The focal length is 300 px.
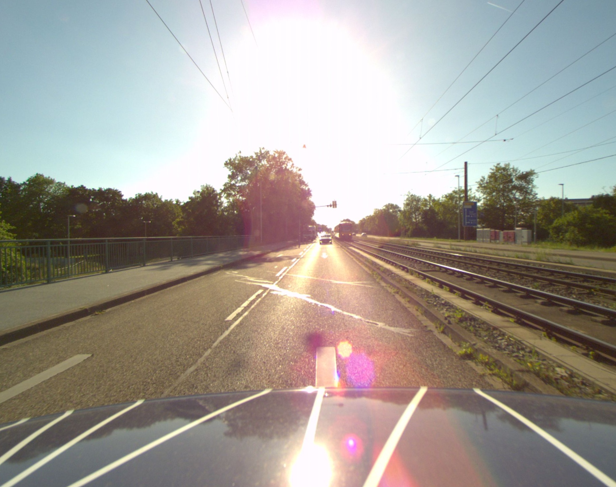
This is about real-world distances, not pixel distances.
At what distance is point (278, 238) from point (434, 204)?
118 ft

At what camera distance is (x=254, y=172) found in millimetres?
45146

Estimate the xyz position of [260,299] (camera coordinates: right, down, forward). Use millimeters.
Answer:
(-1211, 1456, 7986)

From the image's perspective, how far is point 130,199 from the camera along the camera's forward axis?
71.4 m

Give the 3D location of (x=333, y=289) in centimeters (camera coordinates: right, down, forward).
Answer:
(77, 135, 896)

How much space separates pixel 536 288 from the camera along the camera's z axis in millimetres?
8436

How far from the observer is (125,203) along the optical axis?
71646 millimetres

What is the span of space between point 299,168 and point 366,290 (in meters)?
38.9

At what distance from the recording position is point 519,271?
1185 cm

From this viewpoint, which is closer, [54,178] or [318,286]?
[318,286]

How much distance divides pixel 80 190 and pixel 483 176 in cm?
8601

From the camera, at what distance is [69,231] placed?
65028 mm

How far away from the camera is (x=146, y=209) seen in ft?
232

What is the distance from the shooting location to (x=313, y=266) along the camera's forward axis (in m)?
15.1

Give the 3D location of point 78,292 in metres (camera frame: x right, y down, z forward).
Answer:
(-6.27, 1.35, 8.64)

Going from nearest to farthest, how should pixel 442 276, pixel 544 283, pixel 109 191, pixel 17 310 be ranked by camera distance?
pixel 17 310 < pixel 544 283 < pixel 442 276 < pixel 109 191

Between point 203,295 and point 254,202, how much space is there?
127ft

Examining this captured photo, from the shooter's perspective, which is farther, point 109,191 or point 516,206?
point 109,191

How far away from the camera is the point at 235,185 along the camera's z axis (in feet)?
140

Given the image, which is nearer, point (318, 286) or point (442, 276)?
point (318, 286)

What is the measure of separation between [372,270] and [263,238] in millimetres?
36309

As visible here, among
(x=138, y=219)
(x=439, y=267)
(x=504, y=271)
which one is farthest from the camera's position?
(x=138, y=219)

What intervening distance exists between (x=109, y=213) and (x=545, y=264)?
82516mm
